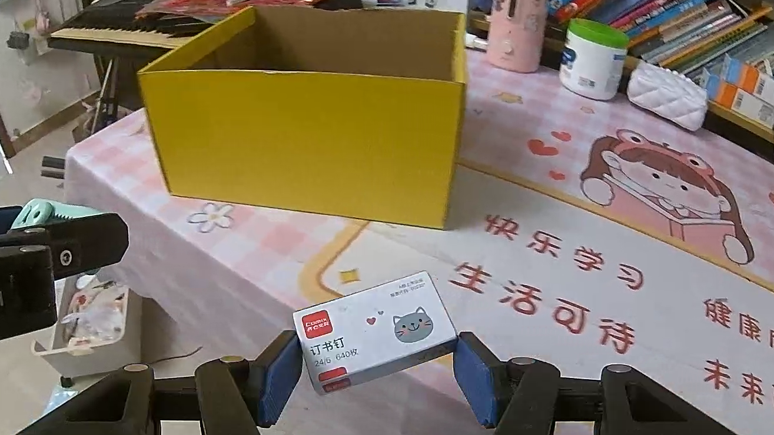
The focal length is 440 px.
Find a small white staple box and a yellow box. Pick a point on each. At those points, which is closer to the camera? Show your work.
Small white staple box: pixel (379, 330), depth ≈ 14.1 cm
Yellow box: pixel (308, 139), depth ≈ 29.9 cm
Compare the depths: 14.1 < 29.9
Closer to the camera: small white staple box
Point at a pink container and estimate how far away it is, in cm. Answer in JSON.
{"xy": [518, 17], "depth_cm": 55.5}
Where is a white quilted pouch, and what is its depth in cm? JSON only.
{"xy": [668, 96], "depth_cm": 49.7}
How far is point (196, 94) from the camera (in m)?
0.289
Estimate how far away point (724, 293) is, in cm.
28.6
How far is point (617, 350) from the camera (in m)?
0.251
